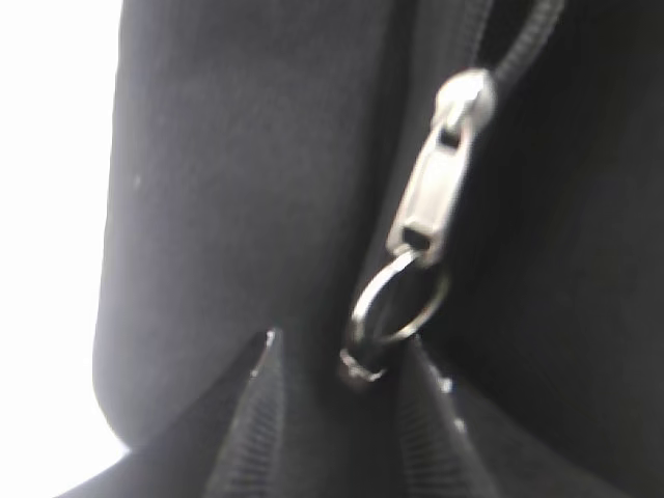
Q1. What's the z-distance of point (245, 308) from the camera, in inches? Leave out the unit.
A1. 5

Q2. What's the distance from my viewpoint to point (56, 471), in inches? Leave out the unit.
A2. 5

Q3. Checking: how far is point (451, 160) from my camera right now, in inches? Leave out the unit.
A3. 4

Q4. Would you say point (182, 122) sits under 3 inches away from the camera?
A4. No

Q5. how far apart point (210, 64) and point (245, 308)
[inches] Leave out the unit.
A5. 2

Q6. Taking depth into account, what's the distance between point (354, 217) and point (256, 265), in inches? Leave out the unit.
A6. 1

